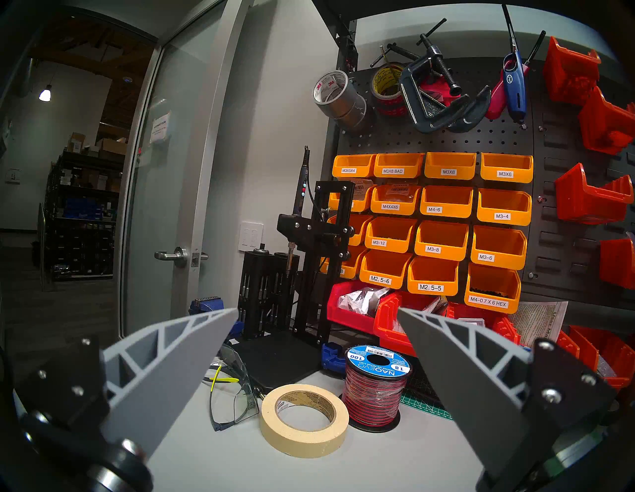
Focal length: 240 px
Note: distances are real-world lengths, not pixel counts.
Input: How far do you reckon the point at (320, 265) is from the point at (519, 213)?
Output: approx. 0.392 metres
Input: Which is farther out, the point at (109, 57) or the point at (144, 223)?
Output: the point at (109, 57)
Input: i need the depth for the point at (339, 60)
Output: approx. 0.631 metres
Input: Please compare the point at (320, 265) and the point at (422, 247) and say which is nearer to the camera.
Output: the point at (422, 247)
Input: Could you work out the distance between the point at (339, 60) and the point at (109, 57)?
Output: approx. 4.895 metres
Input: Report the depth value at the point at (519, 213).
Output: approx. 0.367 metres
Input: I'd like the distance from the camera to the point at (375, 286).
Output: approx. 0.509 metres
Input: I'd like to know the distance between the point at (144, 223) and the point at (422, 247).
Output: approx. 1.444 metres
